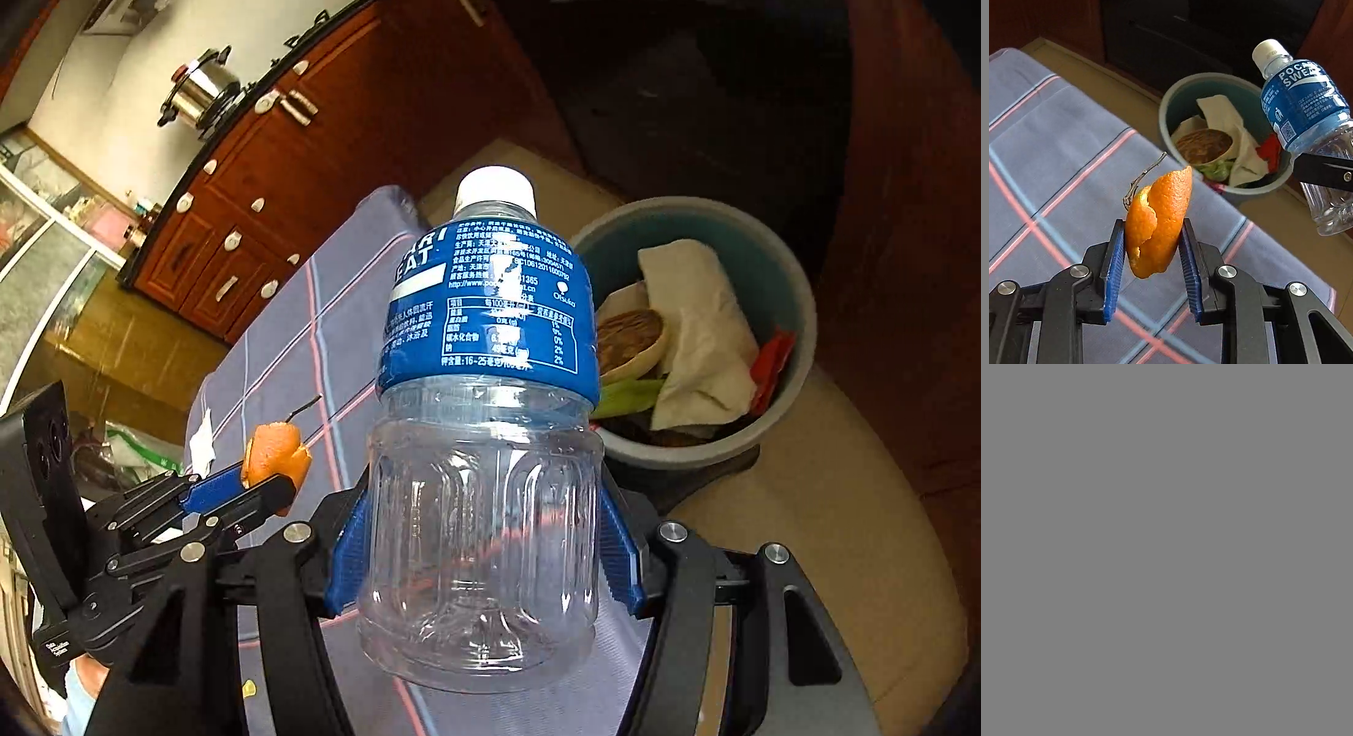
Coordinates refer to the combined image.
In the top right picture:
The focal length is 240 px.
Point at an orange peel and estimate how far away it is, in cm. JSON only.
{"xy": [1159, 222], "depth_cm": 10.9}
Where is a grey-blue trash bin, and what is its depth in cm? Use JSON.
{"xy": [1177, 98], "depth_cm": 38.8}
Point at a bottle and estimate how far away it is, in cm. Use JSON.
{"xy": [1309, 133], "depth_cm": 13.5}
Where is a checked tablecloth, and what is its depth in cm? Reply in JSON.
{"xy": [1002, 164], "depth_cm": 23.9}
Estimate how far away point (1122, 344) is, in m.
0.165
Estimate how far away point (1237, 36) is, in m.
0.463
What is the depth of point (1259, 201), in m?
0.734
